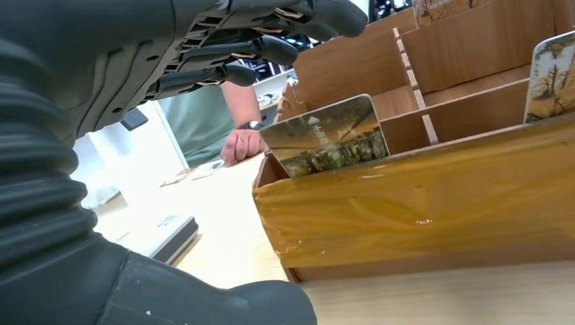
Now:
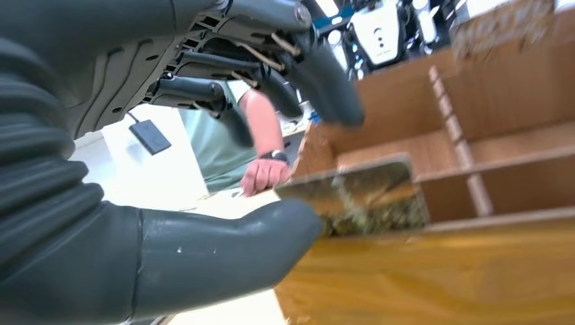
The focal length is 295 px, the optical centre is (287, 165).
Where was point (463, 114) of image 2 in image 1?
[422, 68]
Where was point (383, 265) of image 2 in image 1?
[354, 191]
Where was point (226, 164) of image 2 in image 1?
[205, 138]
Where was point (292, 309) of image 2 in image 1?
[280, 241]
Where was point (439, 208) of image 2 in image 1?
[398, 144]
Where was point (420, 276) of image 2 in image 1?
[384, 197]
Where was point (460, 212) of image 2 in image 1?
[416, 144]
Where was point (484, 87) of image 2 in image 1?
[440, 42]
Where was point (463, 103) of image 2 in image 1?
[422, 57]
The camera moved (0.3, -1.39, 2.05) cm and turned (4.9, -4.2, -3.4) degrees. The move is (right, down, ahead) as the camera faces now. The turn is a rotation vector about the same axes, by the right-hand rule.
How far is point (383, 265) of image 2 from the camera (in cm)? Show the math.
In image 1: (354, 191)
Lens distortion: small
Corrected for the turn = (354, 191) rotated by (-4.9, 4.2, 3.4) degrees = (376, 222)
Parallax in y = 222 − 265 = -43 px
Pixels from centre = 222 − 165 = 57 px
Depth = (focal length × move down − pixels from centre × move ahead) / parallax = (295 × (-1.39) − 57 × 2.05) / (-43) = (-410.05 − 116.85) / (-43) = -526.9 / (-43) = 12.3 cm
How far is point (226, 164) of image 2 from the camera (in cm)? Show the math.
In image 1: (205, 138)
Lens distortion: small
Corrected for the turn = (205, 138) rotated by (-4.9, 4.2, 3.4) degrees = (229, 159)
Parallax in y = 159 − 164 = -5 px, too small to triangulate
Estimated depth ≈ 94.1 cm
